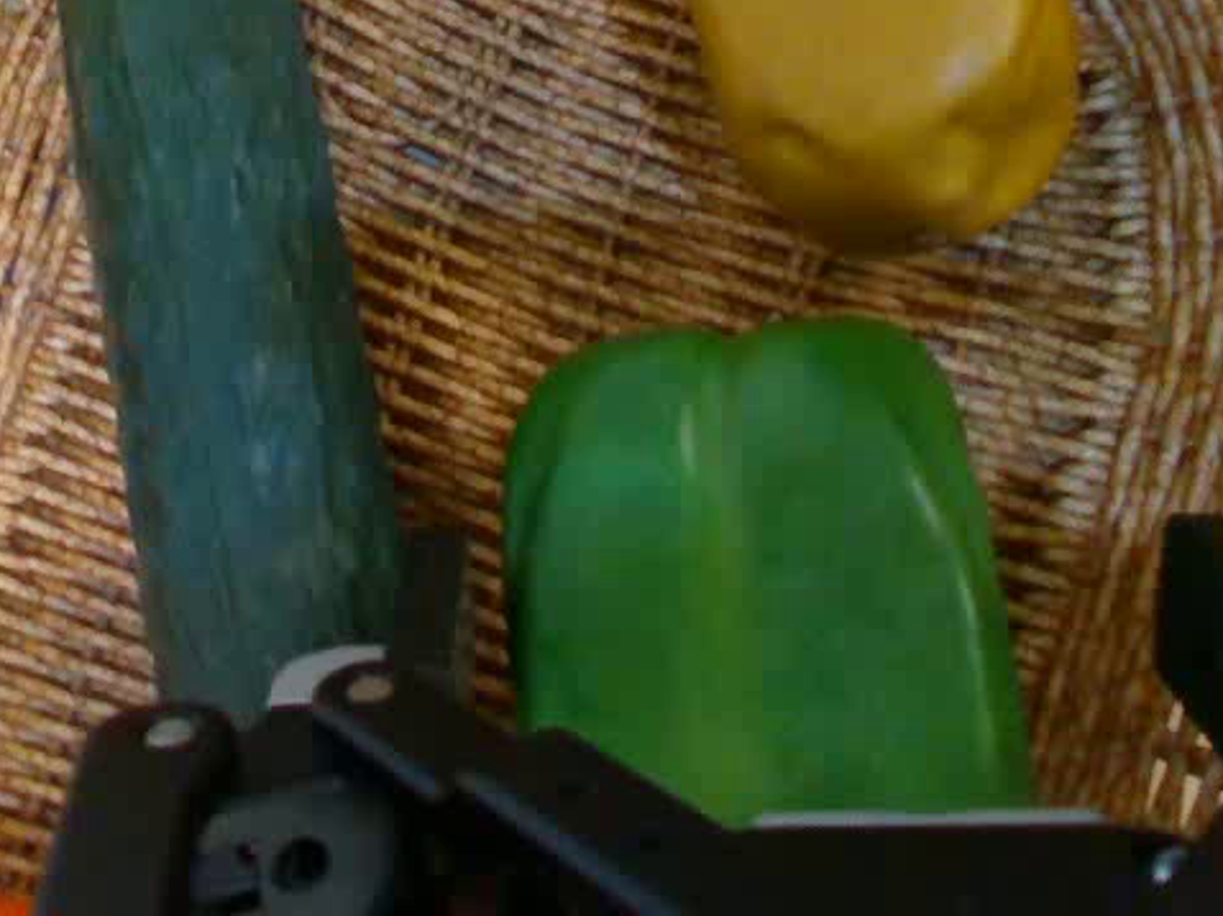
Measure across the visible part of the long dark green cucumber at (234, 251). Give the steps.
True size ~ 3.7 cm
Edge pixels: (95, 273), (340, 235)
Apparent size = sqrt((340 - 95)**2 + (273 - 235)**2) = 248 px
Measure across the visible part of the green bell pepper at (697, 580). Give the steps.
True size ~ 6.1 cm
Edge pixels: (510, 595), (994, 557)
Apparent size = sqrt((994 - 510)**2 + (595 - 557)**2) = 485 px
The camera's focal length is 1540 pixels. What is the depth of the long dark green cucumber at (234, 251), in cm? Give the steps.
Distance = focal length * true size / apparent size = 1540 * 3.7 / 248 = 23.0 cm
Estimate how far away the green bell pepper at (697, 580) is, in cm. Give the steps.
Distance = focal length * true size / apparent size = 1540 * 6.1 / 485 = 19.4 cm
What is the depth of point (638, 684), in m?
0.192
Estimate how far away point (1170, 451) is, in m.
0.233
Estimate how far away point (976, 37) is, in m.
0.191
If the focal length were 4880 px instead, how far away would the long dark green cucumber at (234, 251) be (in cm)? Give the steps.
Distance = focal length * true size / apparent size = 4880 * 3.7 / 248 = 72.8 cm
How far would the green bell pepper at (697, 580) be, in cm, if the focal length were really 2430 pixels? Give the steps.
Distance = focal length * true size / apparent size = 2430 * 6.1 / 485 = 30.6 cm
